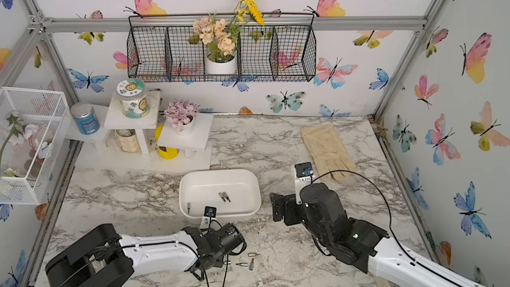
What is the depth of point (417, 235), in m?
0.925
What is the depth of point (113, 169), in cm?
107.5
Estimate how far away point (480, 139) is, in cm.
78.0
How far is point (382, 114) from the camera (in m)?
1.234
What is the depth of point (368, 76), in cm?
113.0
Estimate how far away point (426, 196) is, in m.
1.021
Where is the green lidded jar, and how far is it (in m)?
(134, 103), 0.865 m
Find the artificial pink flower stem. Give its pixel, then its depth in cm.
(14, 125), 75.3 cm
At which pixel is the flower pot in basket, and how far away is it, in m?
(218, 38), 0.825 m
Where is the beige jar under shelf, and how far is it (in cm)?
(127, 139), 105.9 cm
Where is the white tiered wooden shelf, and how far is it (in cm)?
(146, 144), 104.7 cm
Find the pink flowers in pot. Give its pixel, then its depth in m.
(180, 114), 0.883 m
